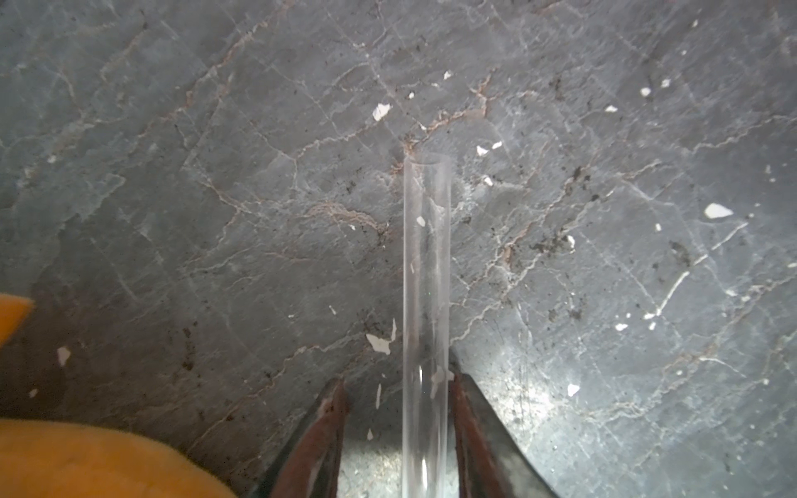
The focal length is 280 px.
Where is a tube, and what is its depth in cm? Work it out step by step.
Pixel: (427, 168)
Edge pixels: (403, 325), (448, 326)
Span in the image = √((448 − 403)² + (326 − 325)²) = 45 px
Actual span ≈ 1.6 cm
Distance = focal length × actual span ÷ span in the image = 280 × 1.6 ÷ 45 = 10.0 cm
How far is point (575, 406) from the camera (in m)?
0.098
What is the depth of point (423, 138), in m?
0.098
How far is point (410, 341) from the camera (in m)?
0.097
